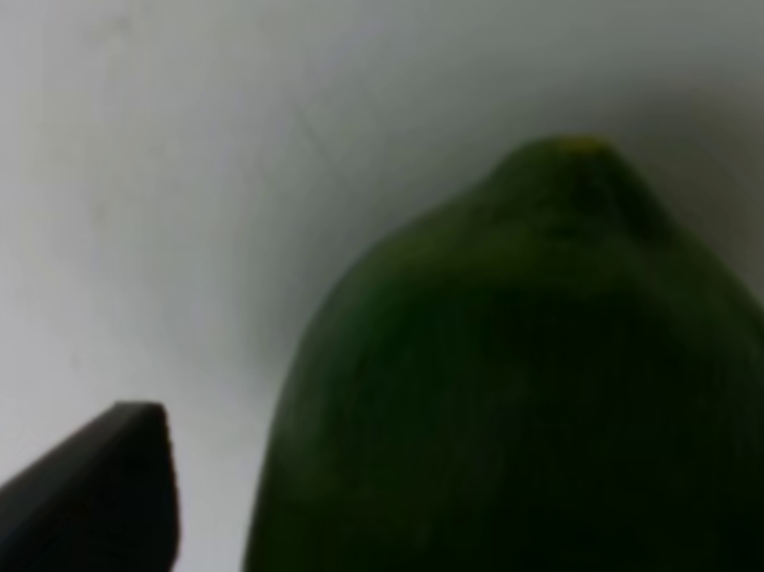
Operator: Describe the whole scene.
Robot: A dark green, rounded object that looks like a fruit, with a pointed tip, fills much of the lower right. It rests against a plain, pale grey surface with soft shadows and a few faint marks. A dark shape, probably part of the gripper, shows at the lower left, and the whole view is blurry and dim.
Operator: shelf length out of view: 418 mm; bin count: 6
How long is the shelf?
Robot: 418 mm
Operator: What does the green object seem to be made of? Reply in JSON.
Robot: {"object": "green object", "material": "fruit flesh and skin, or an imitation of it"}
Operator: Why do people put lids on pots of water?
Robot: A lid traps heat, so the water boils faster.
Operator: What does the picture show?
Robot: It shows a blurry close-up of a dark green, fruit-like object with a pointed tip on a pale surface.
